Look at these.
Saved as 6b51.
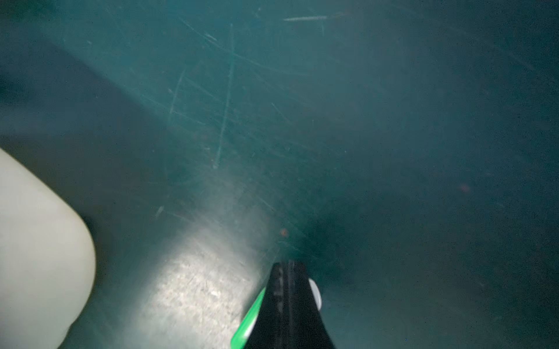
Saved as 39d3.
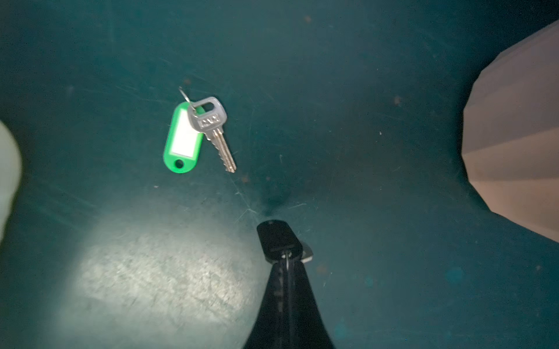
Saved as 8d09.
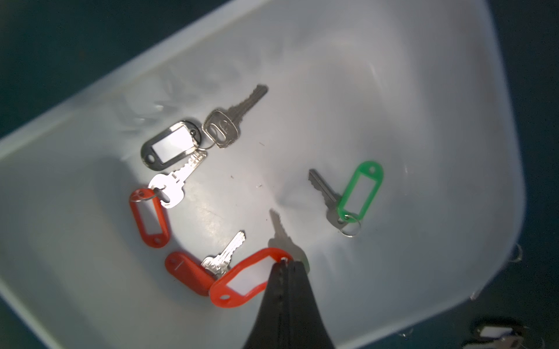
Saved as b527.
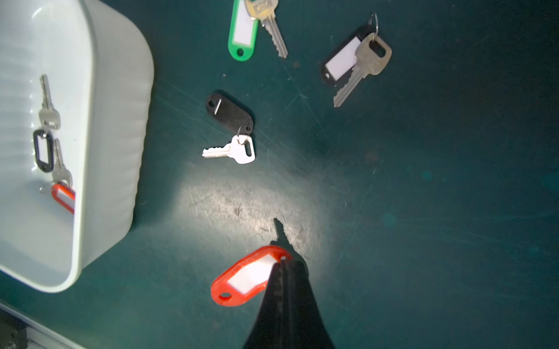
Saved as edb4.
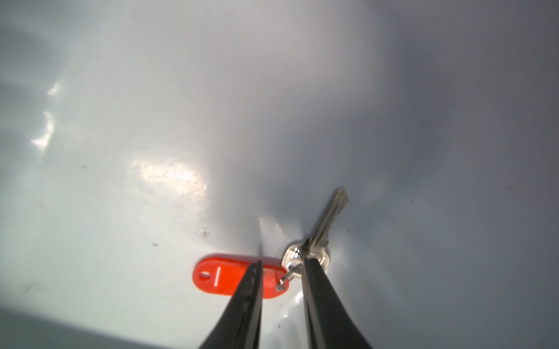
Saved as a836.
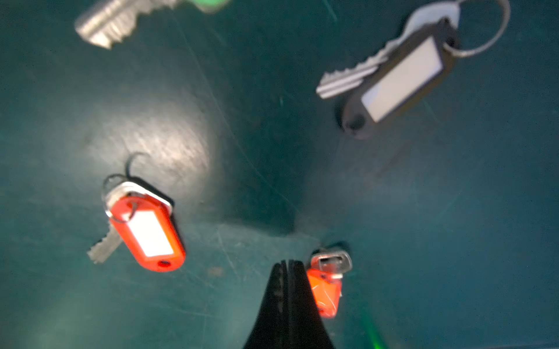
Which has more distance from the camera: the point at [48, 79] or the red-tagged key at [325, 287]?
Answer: The farther one is the red-tagged key at [325, 287].
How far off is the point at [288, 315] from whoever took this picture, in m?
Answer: Approximately 0.065 meters.
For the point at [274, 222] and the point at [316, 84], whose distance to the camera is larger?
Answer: Looks like the point at [274, 222].
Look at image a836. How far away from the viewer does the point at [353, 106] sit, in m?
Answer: 0.082 meters, roughly.
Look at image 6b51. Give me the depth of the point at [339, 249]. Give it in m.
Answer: Its depth is about 0.110 meters.
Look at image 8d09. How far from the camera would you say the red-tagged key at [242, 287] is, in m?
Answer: It's 0.154 meters away.
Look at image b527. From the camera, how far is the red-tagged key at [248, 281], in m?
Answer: Depth: 0.159 meters.
